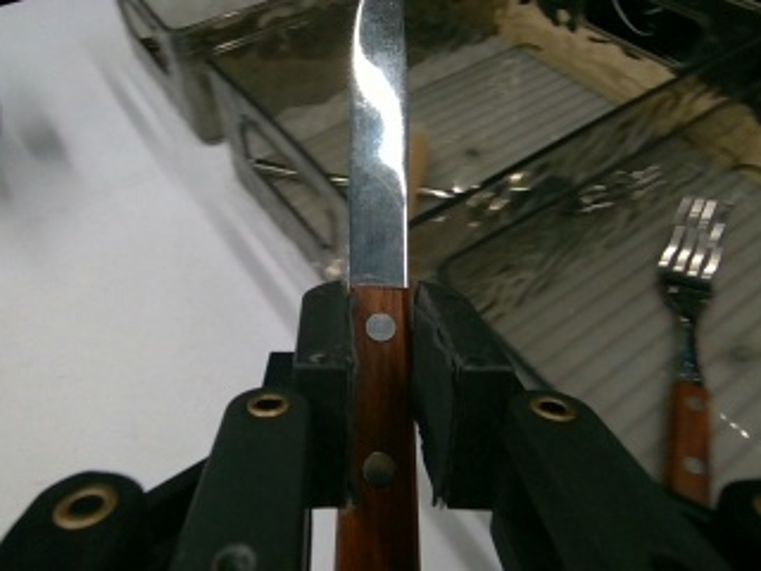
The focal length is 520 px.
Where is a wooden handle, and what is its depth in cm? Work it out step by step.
Position in the image: (690, 398)
Edge pixels: (669, 442), (709, 442)
Size in pixels = 709 − 669 = 40 px
Actual size ≈ 1.5 cm
Distance from the camera = focal length × actual size ÷ size in pixels = 520 × 1.5 ÷ 40 = 19.5 cm
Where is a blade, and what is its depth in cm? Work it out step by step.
Position in the image: (379, 184)
Edge pixels: (352, 144), (404, 143)
Size in pixels = √((404 − 352)² + (144 − 143)²) = 52 px
Actual size ≈ 1.0 cm
Distance from the camera = focal length × actual size ÷ size in pixels = 520 × 1.0 ÷ 52 = 10.0 cm
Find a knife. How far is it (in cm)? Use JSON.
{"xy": [379, 526], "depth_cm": 7.9}
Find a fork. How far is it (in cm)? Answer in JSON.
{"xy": [690, 255], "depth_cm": 26.0}
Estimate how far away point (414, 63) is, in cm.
36.0
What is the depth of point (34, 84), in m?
0.393
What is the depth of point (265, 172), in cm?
26.6
